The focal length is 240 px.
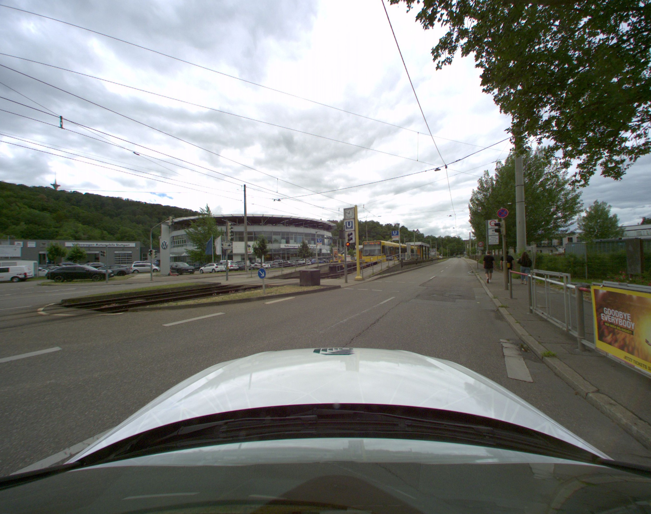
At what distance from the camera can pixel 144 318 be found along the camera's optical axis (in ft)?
19.4

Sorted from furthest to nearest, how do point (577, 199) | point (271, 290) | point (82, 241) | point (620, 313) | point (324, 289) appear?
point (82, 241) → point (577, 199) → point (324, 289) → point (271, 290) → point (620, 313)

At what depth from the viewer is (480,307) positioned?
23.6 feet

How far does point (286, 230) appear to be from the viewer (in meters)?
64.5

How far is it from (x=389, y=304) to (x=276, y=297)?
13.2 feet

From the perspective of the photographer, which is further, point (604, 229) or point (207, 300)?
point (604, 229)

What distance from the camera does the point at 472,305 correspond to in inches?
291

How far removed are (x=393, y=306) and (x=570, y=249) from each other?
1764 centimetres

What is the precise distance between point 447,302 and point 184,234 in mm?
68919

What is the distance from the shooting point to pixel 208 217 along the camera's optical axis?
173 feet

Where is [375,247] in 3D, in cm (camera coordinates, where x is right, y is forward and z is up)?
(540, 2882, 93)

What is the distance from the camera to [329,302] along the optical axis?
805 centimetres

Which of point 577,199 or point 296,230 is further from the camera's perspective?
point 296,230

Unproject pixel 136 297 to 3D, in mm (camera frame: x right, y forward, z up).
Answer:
(-9223, 11599, -1960)

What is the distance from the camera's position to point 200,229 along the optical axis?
168 feet

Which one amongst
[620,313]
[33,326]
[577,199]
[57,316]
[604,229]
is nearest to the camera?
[620,313]

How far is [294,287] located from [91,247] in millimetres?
76769

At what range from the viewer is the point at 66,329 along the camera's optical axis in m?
5.08

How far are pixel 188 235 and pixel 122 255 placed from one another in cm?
3793

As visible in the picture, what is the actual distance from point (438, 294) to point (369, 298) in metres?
3.27

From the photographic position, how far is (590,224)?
43.2 m

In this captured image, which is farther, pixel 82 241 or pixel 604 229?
pixel 82 241

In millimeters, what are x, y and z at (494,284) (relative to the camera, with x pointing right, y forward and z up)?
(8615, 12769, -1487)
